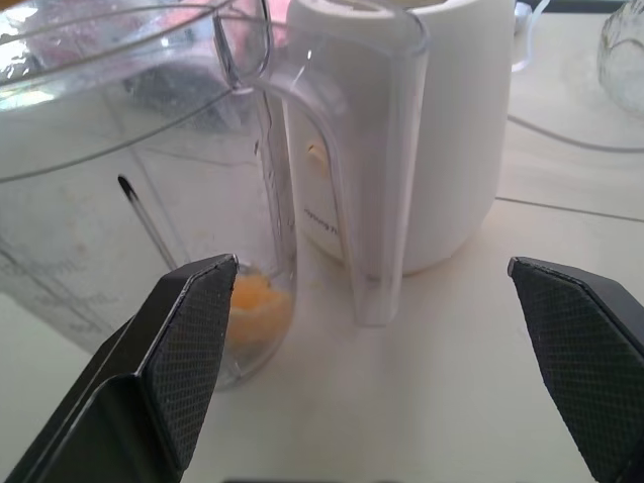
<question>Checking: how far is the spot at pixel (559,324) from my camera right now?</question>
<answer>0.080 metres.</answer>
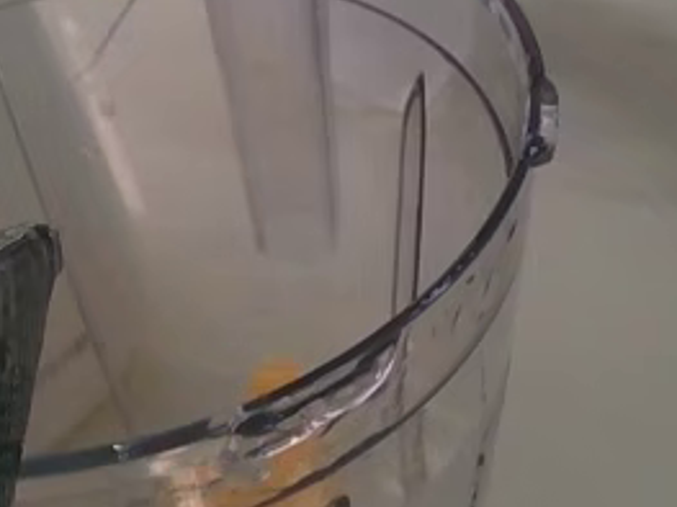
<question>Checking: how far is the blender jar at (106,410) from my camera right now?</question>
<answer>0.301 metres.</answer>
